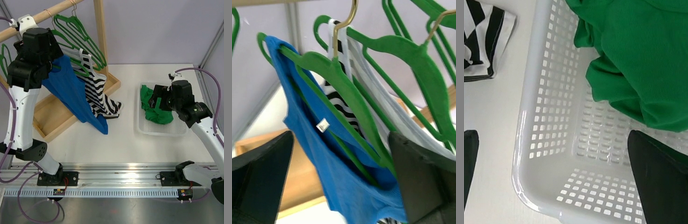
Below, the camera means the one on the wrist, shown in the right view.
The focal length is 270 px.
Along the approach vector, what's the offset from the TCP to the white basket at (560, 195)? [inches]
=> approx. 1.2 inches
